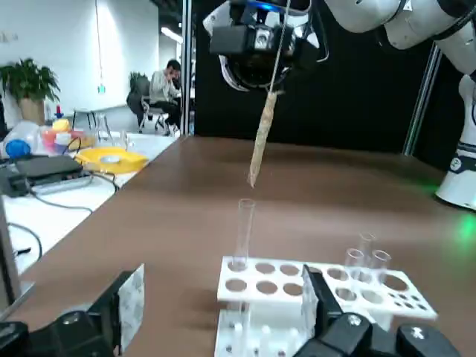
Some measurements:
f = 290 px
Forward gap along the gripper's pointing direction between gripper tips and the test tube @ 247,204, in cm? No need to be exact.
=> 17 cm.
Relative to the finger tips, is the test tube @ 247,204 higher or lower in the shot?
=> Higher.
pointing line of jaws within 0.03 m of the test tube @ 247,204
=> Yep.
